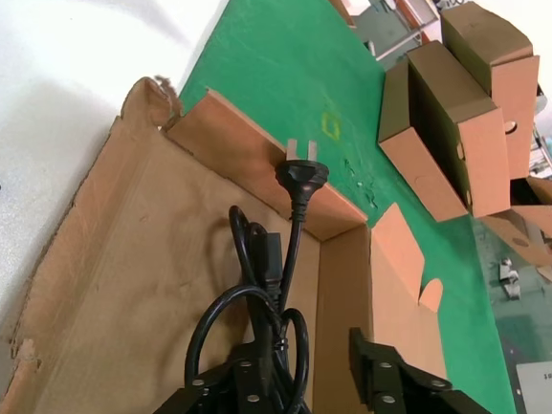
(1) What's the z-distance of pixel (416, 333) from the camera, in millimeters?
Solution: 400
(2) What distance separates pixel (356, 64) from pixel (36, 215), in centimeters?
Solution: 54.0
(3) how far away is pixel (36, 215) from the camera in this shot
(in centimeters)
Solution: 19.7
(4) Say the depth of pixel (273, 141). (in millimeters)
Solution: 263
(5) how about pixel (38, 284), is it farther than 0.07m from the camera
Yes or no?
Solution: Yes.
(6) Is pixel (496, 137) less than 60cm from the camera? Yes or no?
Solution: Yes.
